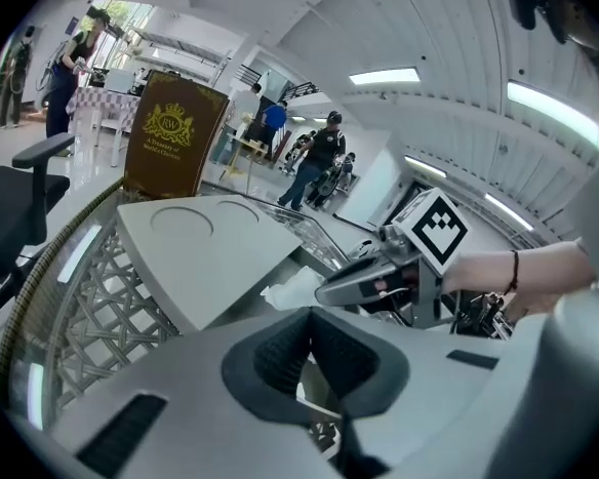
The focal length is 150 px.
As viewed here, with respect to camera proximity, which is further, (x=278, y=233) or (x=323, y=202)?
(x=323, y=202)

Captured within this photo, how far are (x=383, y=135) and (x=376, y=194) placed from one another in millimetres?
1656

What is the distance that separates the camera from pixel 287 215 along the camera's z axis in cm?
55.0

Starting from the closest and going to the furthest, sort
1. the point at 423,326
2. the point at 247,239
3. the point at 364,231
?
1. the point at 423,326
2. the point at 247,239
3. the point at 364,231

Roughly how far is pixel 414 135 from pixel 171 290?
4455 mm

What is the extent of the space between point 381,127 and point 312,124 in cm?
247.7

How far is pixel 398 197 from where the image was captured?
14.943 ft

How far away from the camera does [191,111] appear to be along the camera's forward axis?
183mm

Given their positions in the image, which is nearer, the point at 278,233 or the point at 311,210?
the point at 278,233

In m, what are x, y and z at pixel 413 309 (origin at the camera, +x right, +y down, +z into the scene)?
(0.130, 0.082, 0.144)

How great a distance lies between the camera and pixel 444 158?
8.227 feet

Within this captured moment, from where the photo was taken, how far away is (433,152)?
2646 millimetres

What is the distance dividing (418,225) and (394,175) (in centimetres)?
501.4

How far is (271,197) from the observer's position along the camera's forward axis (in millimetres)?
2790

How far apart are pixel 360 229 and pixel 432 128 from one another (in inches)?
131.70

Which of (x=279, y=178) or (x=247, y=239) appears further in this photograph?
(x=279, y=178)

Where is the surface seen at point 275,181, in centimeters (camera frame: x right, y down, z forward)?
(-61.7, -146.7, 372.2)

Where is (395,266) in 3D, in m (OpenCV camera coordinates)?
(0.099, 0.029, 0.143)

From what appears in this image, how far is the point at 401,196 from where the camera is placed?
458.7cm

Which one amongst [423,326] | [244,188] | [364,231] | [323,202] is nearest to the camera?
[423,326]

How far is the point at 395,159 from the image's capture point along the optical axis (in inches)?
139.46

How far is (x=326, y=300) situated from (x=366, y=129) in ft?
16.139

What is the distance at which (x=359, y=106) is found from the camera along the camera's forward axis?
9.265 feet
